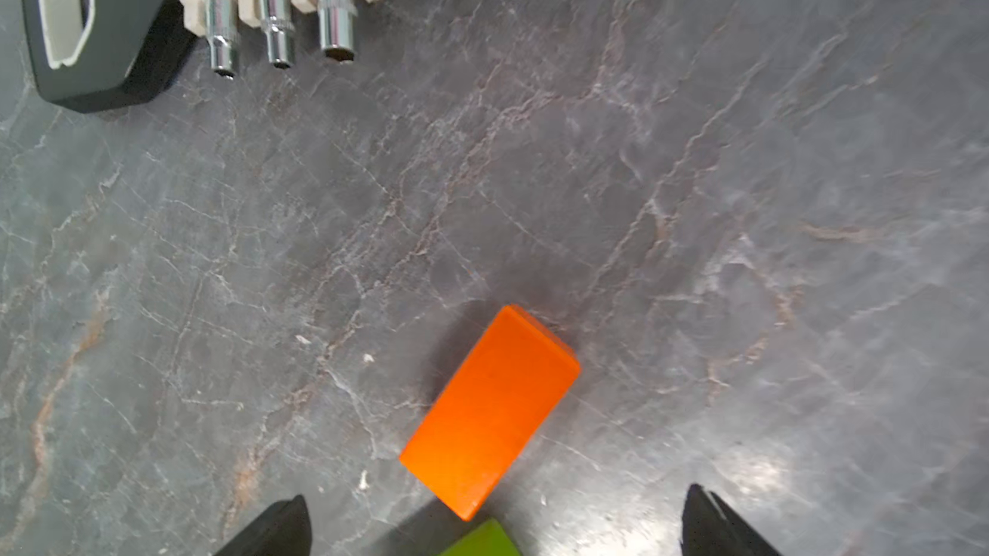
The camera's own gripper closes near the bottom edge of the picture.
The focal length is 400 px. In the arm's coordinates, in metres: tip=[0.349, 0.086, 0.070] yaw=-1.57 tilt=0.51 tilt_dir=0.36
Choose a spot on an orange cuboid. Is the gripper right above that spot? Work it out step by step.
Orange cuboid: at (489, 411)
Spot straight below the gripper: (528, 447)
Gap right in the image ≈ -0.010 m
Gap up in the image ≈ 0.020 m
Image right, in the arm's axes = (cos(yaw), sin(yaw)) = (cos(-1.57), sin(-1.57)) = (0.001, -1.000)
Image up, in the arm's axes = (-sin(yaw), cos(yaw)) = (1.000, 0.001)
Move = gap right * image right + gap up * image up = -0.010 * (0.001, -1.000) + 0.020 * (1.000, 0.001) = (0.020, 0.010) m
Target = tip + move = (0.349, 0.086) + (0.020, 0.010) = (0.369, 0.096) m
Length of the move = sqrt(0.020^2 + 0.010^2) = 0.022 m
Lined up (within 0.02 m)? 0.022 >= 0.02, so no
